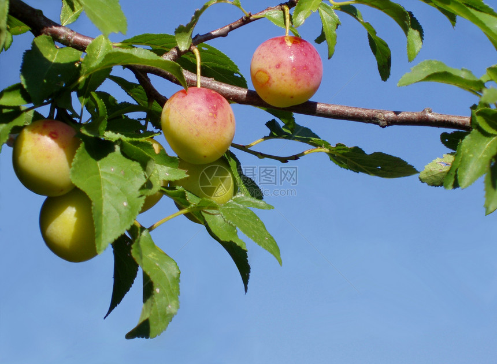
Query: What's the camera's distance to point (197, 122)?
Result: 31 centimeters
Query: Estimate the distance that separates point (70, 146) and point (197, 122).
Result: 6 centimeters
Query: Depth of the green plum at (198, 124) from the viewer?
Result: 31 centimeters
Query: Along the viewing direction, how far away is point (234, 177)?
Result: 36 centimeters
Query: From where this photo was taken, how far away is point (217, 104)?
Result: 32 centimeters
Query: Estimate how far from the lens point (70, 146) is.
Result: 29 centimeters
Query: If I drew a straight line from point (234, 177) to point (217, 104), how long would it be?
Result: 5 centimeters
